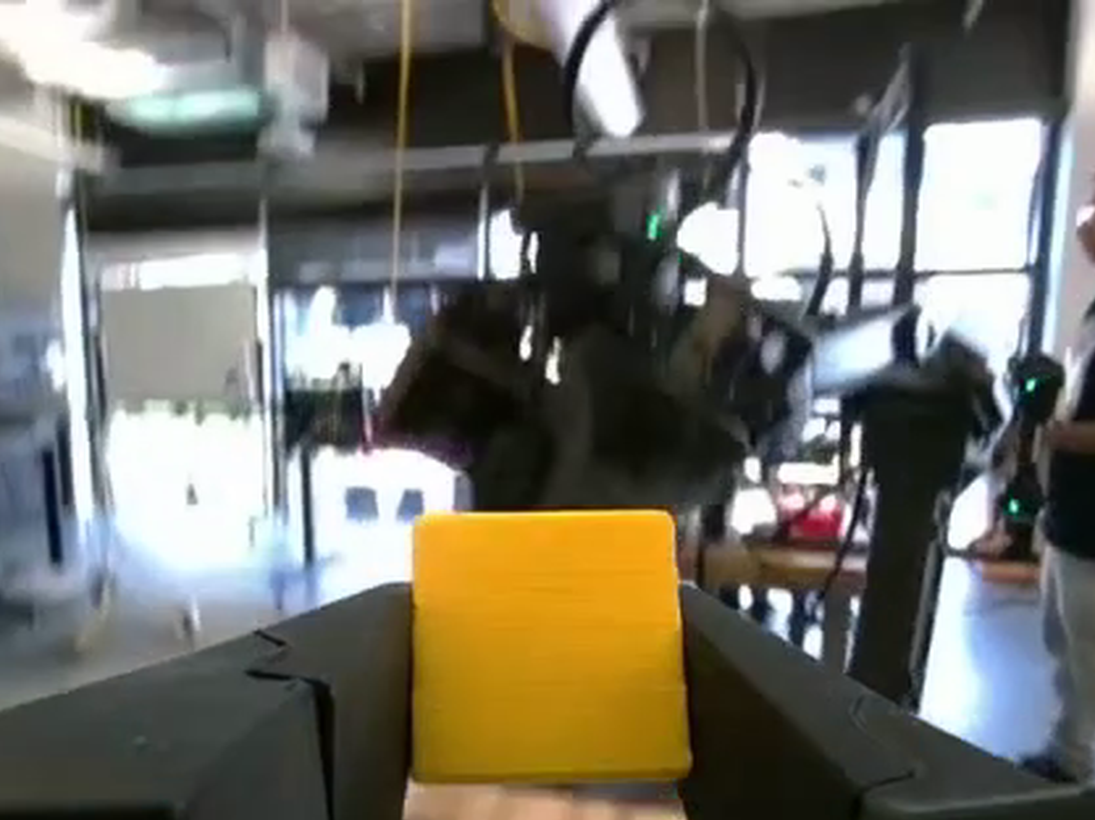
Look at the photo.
Width-wise, the block comes in at 2.9 centimeters.
The camera is separated from the block by 9.2 centimeters.
